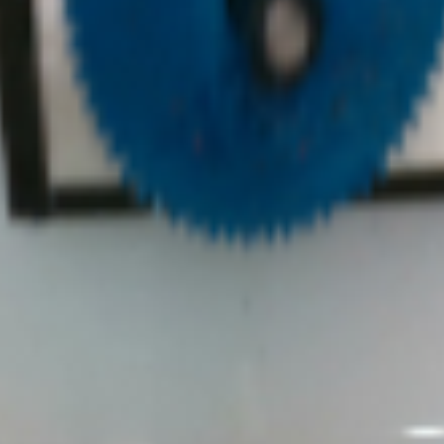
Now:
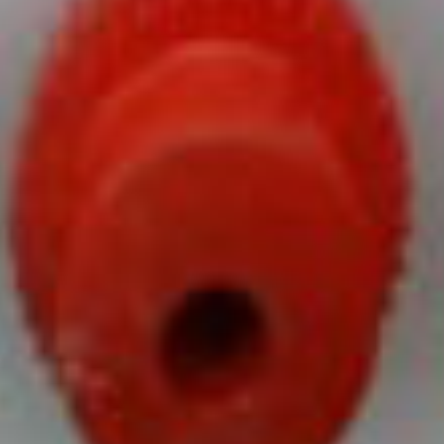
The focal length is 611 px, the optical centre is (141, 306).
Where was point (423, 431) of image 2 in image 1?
out of view
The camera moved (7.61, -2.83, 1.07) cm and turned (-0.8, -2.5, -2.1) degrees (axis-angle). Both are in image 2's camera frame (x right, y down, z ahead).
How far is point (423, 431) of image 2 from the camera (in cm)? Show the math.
In image 1: out of view, so can't triangulate
Estimated depth ~ 26.1 cm
